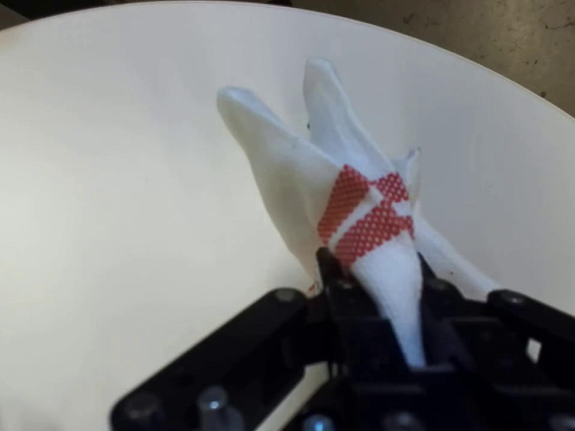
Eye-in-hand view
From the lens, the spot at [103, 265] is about 0.31 metres away.
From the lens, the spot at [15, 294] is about 0.32 metres away.
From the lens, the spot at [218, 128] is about 0.30 metres away.
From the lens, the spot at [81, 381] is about 0.33 metres away.
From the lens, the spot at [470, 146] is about 0.29 metres away.
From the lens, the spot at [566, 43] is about 1.01 metres away.
